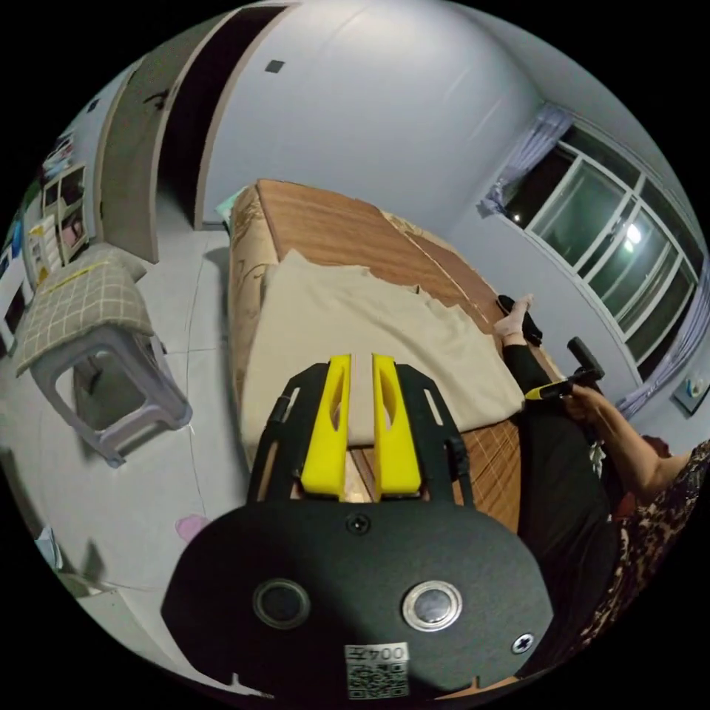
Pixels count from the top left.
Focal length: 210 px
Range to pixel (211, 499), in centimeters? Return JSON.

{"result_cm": 58.5}

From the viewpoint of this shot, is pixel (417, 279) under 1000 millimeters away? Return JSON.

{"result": true}

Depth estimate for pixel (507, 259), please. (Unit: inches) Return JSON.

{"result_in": 84.9}

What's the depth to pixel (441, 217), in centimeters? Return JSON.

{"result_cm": 247.2}

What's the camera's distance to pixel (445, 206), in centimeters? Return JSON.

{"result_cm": 231.3}

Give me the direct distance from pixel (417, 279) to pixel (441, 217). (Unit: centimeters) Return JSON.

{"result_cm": 257.8}

